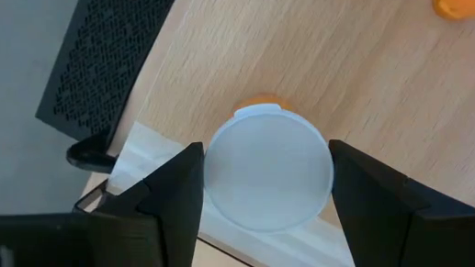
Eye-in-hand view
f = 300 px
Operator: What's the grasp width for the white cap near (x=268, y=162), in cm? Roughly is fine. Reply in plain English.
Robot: In reality, the white cap near (x=268, y=162) is 4 centimetres wide.
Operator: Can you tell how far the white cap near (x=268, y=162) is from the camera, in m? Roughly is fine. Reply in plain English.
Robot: The white cap near (x=268, y=162) is at a depth of 0.10 metres.
